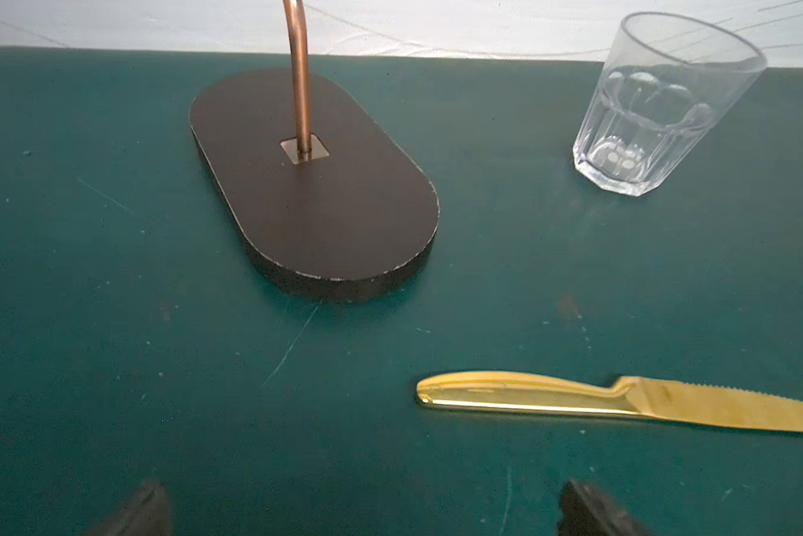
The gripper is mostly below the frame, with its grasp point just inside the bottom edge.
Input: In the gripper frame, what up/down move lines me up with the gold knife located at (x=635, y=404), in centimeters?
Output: Down: 4.6 cm.
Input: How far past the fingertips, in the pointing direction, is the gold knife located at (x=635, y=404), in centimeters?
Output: Roughly 8.1 cm.
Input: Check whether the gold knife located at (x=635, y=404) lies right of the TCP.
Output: Yes.
